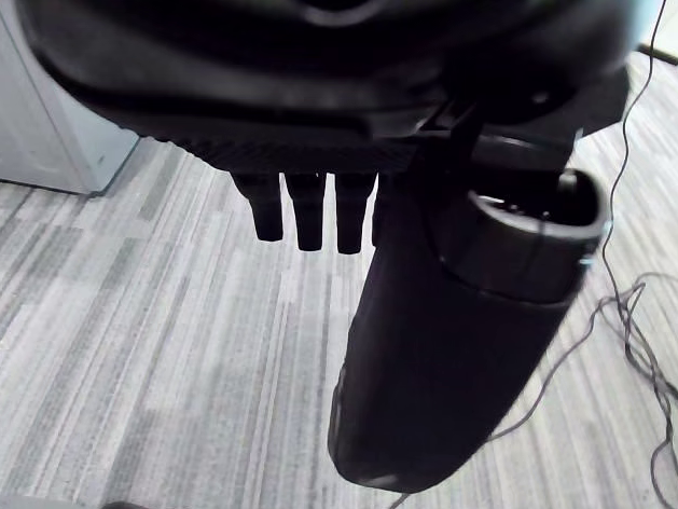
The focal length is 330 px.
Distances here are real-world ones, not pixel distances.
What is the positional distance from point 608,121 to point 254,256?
0.790 metres

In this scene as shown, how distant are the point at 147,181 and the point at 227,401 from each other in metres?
0.613

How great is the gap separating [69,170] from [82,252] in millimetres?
184

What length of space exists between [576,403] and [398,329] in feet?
2.868

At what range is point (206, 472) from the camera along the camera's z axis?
0.529 meters

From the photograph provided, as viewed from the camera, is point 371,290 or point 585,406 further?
point 585,406

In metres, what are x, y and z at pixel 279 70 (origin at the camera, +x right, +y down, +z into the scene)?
(-0.008, -0.026, 0.047)

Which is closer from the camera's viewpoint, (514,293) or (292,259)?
(514,293)

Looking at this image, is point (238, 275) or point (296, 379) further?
point (238, 275)

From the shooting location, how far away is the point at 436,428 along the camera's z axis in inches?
3.12

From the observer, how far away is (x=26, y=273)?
0.677 m

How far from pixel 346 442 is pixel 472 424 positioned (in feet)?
0.121

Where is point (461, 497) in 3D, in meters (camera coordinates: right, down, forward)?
(0.219, 0.433, 0.550)

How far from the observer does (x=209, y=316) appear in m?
0.691

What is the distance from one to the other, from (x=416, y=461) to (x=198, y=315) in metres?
0.684

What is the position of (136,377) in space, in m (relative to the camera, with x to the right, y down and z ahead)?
(-0.368, 0.225, 0.596)

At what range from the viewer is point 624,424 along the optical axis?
0.683m

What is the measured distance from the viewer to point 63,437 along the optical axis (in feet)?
1.720

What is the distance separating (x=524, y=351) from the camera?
0.066 meters

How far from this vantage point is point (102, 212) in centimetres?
79.3

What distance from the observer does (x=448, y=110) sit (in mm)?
53
